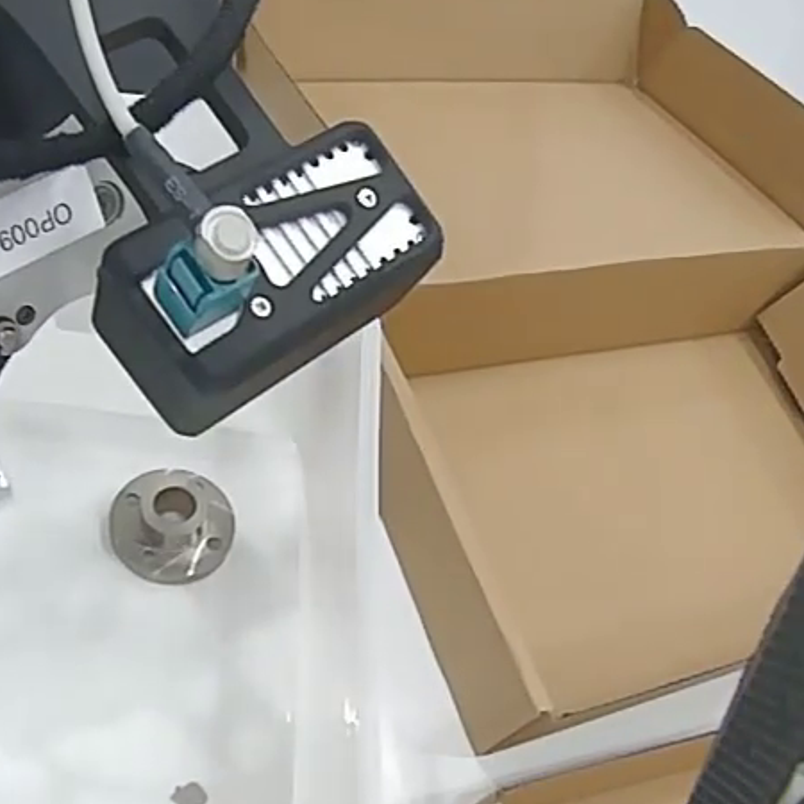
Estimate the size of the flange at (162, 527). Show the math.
Actual size ≈ 5.4 cm
Opposite edges: (108, 527), (234, 527)
Size in pixels = 234 − 108 = 126 px
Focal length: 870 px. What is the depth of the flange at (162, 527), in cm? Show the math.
Depth = focal length × actual size / size in pixels = 870 × 5.4 / 126 = 37.3 cm
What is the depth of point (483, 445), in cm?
47.0
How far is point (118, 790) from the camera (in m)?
0.331
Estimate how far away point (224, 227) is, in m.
0.155
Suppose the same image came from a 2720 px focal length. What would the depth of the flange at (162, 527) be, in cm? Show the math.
Depth = focal length × actual size / size in pixels = 2720 × 5.4 / 126 = 116.6 cm
